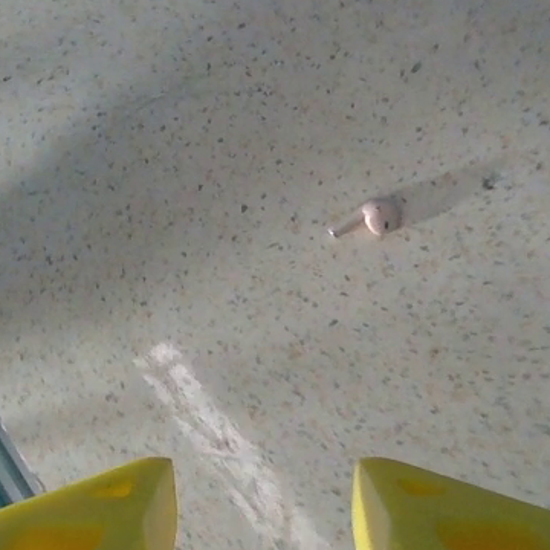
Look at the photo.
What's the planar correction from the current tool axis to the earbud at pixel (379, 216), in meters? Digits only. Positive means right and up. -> [+0.055, -0.030]
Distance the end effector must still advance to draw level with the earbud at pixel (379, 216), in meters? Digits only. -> 0.189
